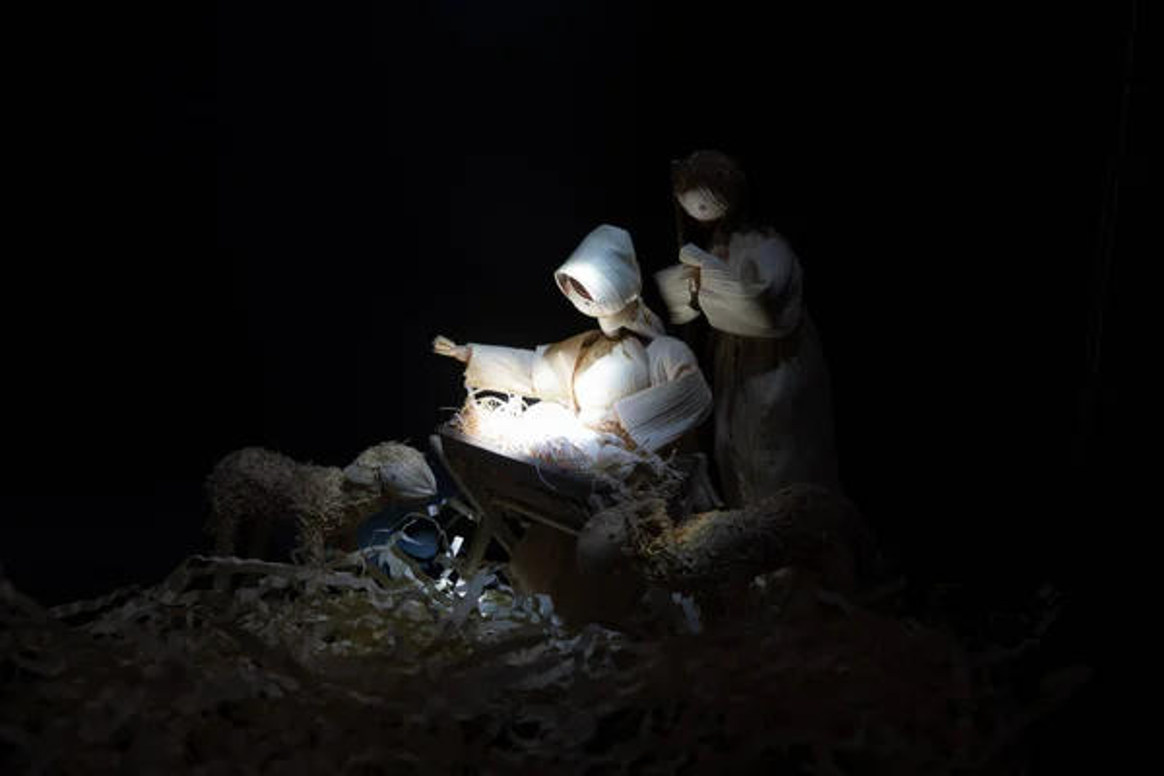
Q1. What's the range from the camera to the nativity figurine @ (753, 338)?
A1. 28.2 in.

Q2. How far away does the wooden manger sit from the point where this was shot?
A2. 27.7 in.

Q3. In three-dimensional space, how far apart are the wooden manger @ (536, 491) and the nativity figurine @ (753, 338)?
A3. 4.6 in.

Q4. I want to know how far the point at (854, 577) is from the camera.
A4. 24.6 in.

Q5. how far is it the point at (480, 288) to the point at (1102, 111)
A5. 12.3 in.

